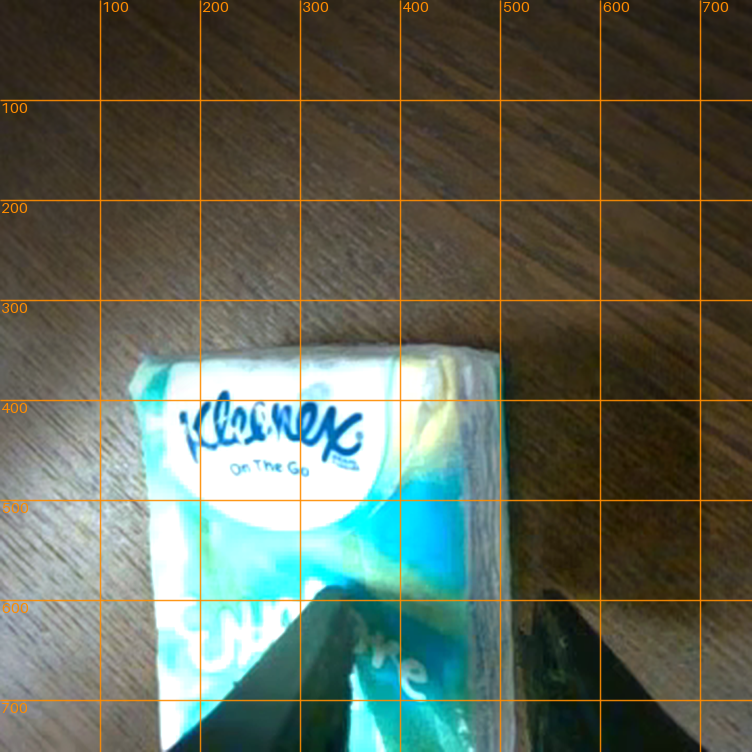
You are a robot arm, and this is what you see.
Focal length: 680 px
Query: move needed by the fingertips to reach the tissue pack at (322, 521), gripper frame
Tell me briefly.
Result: It's 1.5 cm to the left, 1.7 cm up and 0.0 cm forward.
